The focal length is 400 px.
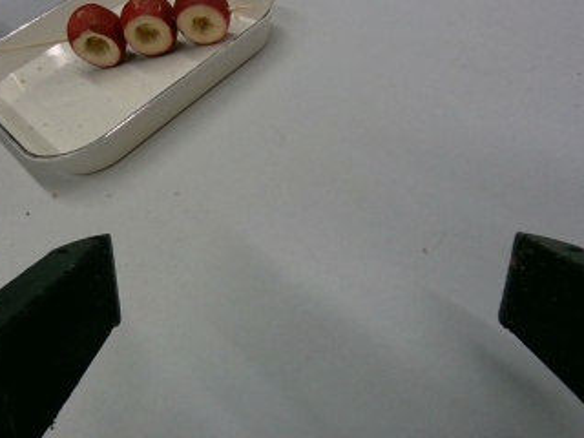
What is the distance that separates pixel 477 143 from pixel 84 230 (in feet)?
0.520

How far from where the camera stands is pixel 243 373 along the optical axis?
116 mm

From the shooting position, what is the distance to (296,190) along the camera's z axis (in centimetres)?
15.3

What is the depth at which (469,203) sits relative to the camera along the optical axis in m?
0.137

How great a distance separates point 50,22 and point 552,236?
300 millimetres

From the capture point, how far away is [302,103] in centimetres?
18.2

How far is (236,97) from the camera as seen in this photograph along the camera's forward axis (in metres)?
0.193

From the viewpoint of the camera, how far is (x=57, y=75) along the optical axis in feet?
0.754

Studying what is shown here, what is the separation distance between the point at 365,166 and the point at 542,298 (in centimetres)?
8.5

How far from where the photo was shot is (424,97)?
0.171 metres

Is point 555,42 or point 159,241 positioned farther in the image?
point 555,42

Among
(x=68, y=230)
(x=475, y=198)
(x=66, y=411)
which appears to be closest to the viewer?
(x=66, y=411)

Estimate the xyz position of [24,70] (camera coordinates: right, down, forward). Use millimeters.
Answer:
(-170, -95, 241)

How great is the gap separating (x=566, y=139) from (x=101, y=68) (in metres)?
0.232

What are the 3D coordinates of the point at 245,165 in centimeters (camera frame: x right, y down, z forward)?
(-2.0, -2.3, 16.5)

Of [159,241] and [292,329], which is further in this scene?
[159,241]

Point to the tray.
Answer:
[68,110]

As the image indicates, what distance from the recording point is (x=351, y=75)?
0.188 meters
